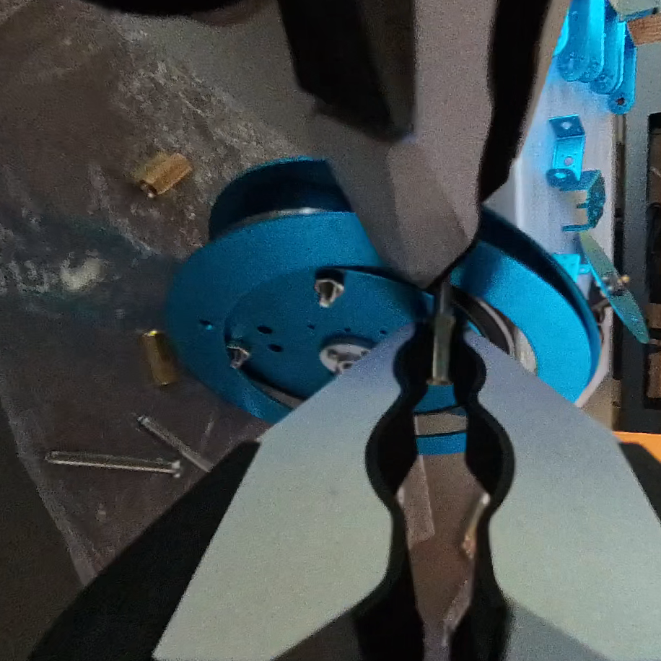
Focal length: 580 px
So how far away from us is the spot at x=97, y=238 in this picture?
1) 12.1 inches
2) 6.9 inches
2
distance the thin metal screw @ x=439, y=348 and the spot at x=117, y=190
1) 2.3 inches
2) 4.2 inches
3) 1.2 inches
2
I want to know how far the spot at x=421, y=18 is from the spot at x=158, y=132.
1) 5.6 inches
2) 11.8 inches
1
